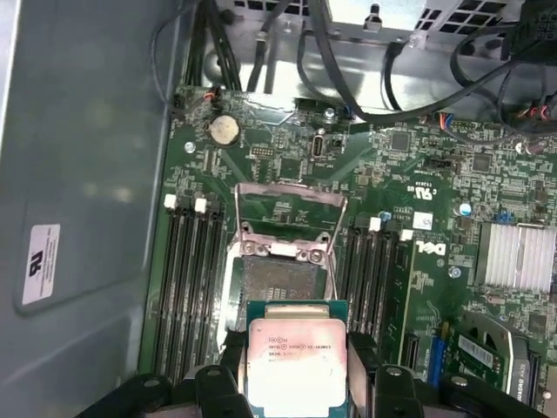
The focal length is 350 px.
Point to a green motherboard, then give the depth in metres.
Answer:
[419, 174], 0.242 metres

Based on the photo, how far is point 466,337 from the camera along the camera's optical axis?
0.205 metres

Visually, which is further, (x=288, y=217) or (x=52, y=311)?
(x=288, y=217)

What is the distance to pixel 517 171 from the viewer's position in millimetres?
240

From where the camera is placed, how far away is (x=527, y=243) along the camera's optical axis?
0.231 m

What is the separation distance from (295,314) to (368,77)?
7.43 inches

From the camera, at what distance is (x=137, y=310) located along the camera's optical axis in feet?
0.779

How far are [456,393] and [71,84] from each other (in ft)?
0.569

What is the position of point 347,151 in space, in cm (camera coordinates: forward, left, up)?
(24.4, -5.0, 4.4)

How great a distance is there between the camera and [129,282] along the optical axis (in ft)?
0.713

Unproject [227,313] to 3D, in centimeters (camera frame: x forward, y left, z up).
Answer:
(24.2, 3.5, -7.0)

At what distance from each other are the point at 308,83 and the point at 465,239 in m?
0.158

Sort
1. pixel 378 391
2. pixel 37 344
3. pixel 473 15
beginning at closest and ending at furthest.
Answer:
pixel 378 391, pixel 37 344, pixel 473 15

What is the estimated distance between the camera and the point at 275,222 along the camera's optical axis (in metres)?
0.244

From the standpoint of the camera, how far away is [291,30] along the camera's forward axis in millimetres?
257

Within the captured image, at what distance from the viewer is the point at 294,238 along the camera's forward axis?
9.58 inches

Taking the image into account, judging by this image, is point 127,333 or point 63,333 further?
point 127,333

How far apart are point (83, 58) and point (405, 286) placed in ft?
0.673
